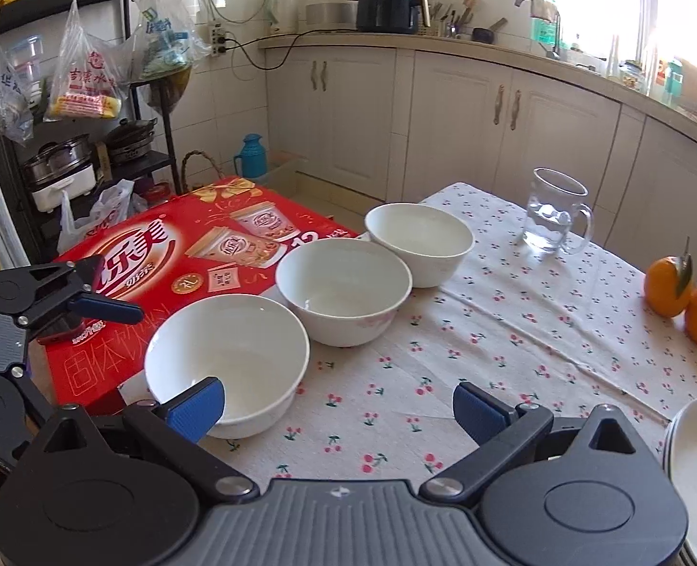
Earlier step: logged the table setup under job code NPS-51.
Q1. From this vantage point, how far off is the red drink carton located at (198, 259)?
A1. 17.3 inches.

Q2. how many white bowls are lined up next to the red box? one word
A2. Three

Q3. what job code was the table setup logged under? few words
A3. job code NPS-51

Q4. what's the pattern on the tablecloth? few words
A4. small red cherries on white

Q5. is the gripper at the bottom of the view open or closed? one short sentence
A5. The gripper is open.

